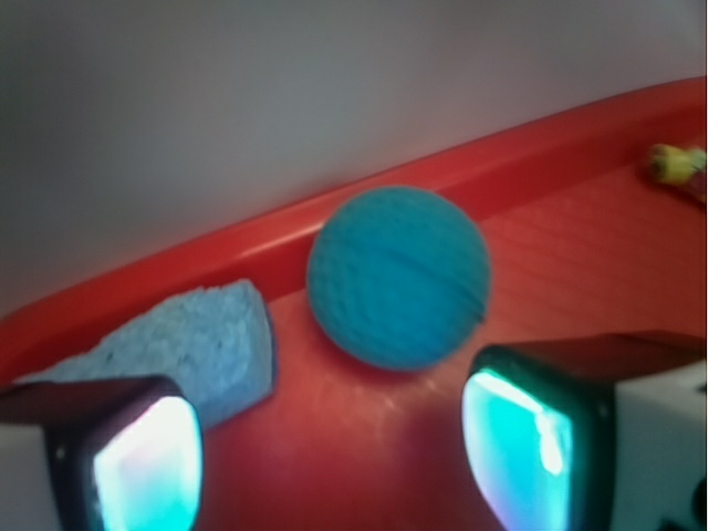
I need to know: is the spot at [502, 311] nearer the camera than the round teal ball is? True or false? False.
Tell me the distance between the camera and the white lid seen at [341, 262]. This image doesn't seem to have a white lid in it.
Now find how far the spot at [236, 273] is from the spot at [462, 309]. About 5.6 cm.
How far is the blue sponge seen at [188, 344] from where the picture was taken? About 8.1 cm.
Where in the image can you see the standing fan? I don't see a standing fan.
